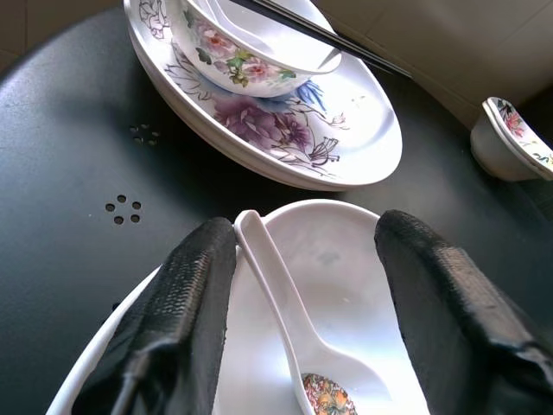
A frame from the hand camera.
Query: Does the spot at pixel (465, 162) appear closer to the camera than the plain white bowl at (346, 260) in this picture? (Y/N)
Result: N
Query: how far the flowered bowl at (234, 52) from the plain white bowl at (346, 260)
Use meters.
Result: 0.125 meters
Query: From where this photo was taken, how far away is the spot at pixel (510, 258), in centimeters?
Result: 35.1 centimeters
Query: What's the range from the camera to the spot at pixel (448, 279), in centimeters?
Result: 6.5 centimeters
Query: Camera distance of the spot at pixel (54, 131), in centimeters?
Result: 16.4 centimeters
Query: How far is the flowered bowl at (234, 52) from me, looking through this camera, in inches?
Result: 7.4 inches
